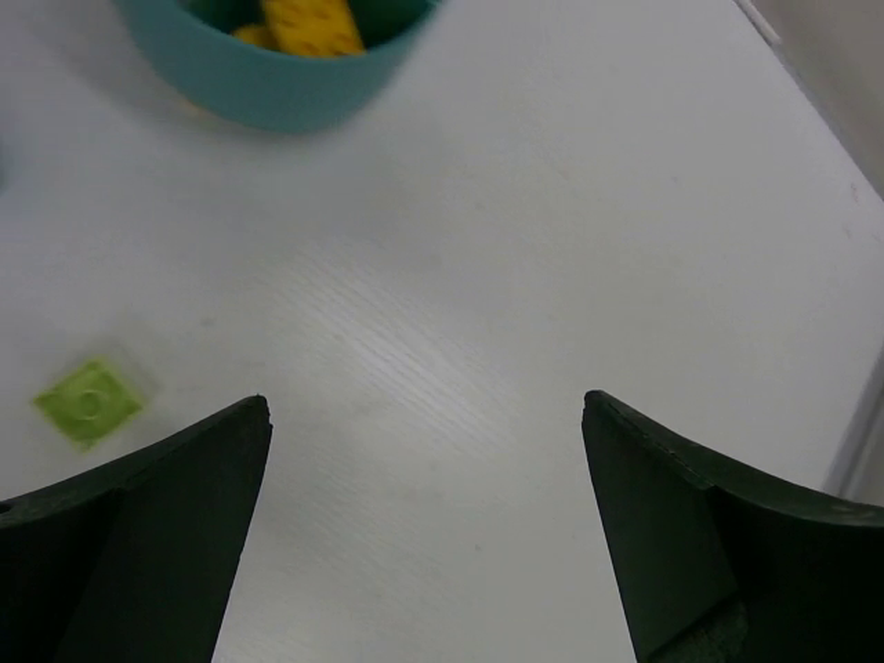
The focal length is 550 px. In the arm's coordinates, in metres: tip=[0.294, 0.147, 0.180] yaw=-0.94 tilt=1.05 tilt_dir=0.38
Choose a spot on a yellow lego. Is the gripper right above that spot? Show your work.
Yellow lego: at (311, 28)
Where the gripper would land: (324, 406)
Gap right in the image ≈ -0.023 m
Gap up in the image ≈ 0.154 m
Image right, in the arm's axes = (cos(yaw), sin(yaw)) = (cos(-0.94), sin(-0.94)) = (0.590, -0.808)
Image up, in the arm's axes = (-sin(yaw), cos(yaw)) = (0.808, 0.590)
Move = gap right · image right + gap up · image up = -0.023 · (0.590, -0.808) + 0.154 · (0.808, 0.590) = (0.111, 0.109) m
Goal = tip + move = (0.294, 0.147) + (0.111, 0.109) = (0.405, 0.256) m
Length of the move = √(0.111² + 0.109²) = 0.156 m
Lined up (within 0.02 m)? 0.156 ≥ 0.02, so no
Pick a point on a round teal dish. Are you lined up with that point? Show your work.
Round teal dish: at (271, 90)
Where the gripper would land: (324, 406)
Gap right in the image ≈ -0.037 m
Gap up in the image ≈ 0.131 m
Image right, in the arm's axes = (cos(yaw), sin(yaw)) = (cos(-0.94), sin(-0.94)) = (0.590, -0.808)
Image up, in the arm's axes = (-sin(yaw), cos(yaw)) = (0.808, 0.590)
Move = gap right · image right + gap up · image up = -0.037 · (0.590, -0.808) + 0.131 · (0.808, 0.590) = (0.084, 0.107) m
Goal = tip + move = (0.294, 0.147) + (0.084, 0.107) = (0.378, 0.254) m
Length of the move = √(0.084² + 0.107²) = 0.136 m
Lined up (within 0.02 m)? 0.136 ≥ 0.02, so no
